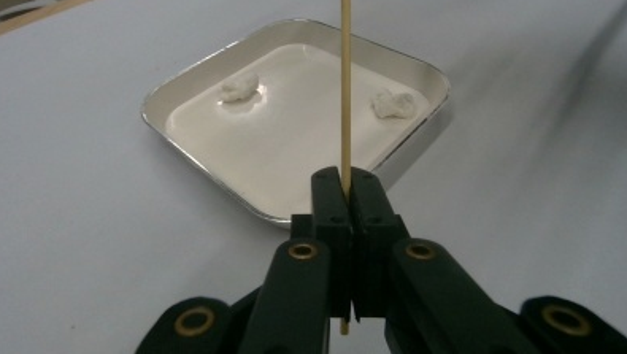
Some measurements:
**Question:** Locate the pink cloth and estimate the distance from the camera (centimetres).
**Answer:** Not in the image.

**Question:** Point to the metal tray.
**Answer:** (208, 61)

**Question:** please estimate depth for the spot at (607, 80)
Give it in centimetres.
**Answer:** 23.3 centimetres.

